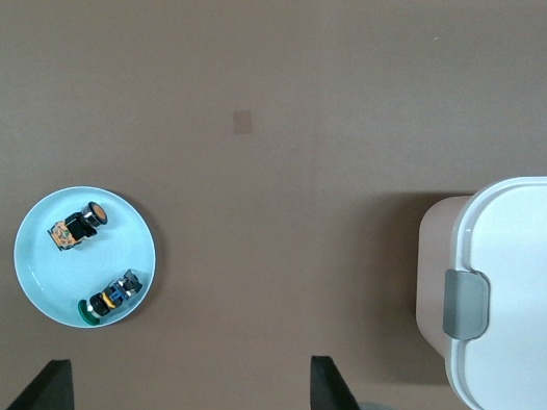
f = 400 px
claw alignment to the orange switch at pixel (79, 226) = 166mm left / 15mm up
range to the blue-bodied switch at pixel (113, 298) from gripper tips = 363mm
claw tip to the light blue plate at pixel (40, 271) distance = 444mm
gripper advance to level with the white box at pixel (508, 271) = 204mm
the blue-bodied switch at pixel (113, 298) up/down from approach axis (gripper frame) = 74mm down
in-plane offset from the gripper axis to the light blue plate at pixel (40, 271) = 233mm left / 50mm down
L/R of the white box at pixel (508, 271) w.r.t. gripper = right
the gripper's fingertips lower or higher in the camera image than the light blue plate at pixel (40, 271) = lower
